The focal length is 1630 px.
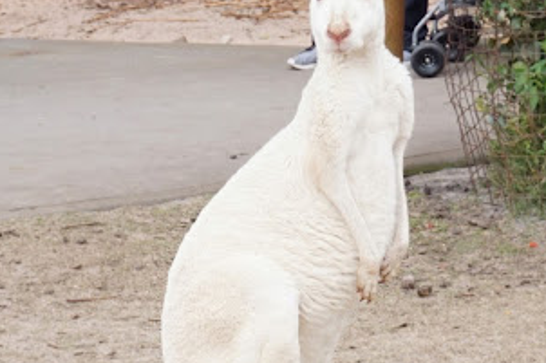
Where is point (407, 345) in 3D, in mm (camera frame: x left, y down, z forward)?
(-378, 462, 4557)

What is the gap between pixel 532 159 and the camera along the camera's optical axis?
5662 millimetres

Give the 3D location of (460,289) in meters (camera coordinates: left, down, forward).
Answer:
(-0.58, 0.34, 5.02)

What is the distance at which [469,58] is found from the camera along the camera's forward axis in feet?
20.3

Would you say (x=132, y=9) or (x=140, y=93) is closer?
(x=140, y=93)

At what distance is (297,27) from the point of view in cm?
973

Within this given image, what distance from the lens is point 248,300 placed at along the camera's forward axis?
309 cm

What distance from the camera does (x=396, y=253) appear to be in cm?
328

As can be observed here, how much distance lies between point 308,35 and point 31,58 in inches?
68.8

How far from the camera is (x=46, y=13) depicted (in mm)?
10606

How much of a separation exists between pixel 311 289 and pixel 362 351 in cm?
143

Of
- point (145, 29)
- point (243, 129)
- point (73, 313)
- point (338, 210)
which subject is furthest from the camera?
point (145, 29)

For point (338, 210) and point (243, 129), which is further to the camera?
point (243, 129)

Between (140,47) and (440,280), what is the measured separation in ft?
13.0

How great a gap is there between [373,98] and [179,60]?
5090 millimetres

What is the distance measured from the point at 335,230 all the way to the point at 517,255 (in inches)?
86.4

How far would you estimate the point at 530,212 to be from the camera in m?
5.60

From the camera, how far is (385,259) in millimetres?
3269

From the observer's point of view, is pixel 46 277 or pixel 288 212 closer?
pixel 288 212

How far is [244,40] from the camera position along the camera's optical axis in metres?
9.43

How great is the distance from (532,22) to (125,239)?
1595mm

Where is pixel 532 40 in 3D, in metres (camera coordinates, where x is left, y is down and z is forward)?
(-0.90, -0.49, 5.68)

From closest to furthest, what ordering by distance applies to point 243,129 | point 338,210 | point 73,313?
point 338,210, point 73,313, point 243,129
